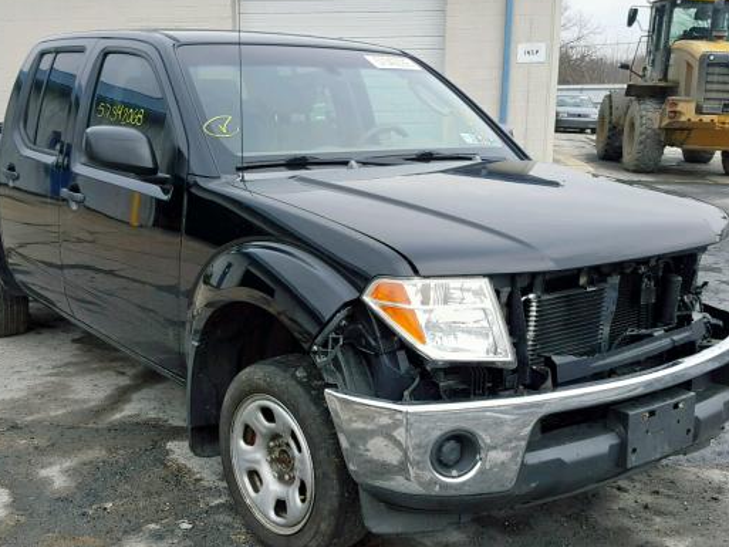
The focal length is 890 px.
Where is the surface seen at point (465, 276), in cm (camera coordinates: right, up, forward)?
(30, -1, 261)

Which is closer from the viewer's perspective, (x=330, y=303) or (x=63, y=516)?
(x=330, y=303)

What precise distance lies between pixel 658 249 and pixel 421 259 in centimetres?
89

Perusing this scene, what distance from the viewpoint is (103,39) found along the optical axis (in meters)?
4.26

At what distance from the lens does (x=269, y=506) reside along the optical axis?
10.1 feet

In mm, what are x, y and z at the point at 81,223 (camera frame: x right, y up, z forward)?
(-1318, 232, 4121)

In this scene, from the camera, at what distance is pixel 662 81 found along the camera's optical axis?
56.3 feet

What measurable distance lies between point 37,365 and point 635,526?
11.7 ft

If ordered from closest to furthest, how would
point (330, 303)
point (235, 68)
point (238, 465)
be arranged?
point (330, 303) < point (238, 465) < point (235, 68)

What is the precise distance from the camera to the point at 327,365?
107 inches

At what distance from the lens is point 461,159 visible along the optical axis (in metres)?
3.98

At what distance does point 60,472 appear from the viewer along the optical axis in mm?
3828

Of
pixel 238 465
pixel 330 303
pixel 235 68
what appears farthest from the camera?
pixel 235 68

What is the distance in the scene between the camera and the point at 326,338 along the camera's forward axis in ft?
8.86

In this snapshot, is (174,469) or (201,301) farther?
(174,469)

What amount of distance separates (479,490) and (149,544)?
4.40 feet

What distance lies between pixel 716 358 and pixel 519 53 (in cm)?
1188

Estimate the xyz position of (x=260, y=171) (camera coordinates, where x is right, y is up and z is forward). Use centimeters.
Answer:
(-41, 40, 349)

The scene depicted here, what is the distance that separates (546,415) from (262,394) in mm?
959

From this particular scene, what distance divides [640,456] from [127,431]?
252 centimetres

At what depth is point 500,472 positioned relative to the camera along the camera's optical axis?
8.43 feet

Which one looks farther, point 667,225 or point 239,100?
point 239,100

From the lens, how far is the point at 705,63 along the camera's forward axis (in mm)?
15503
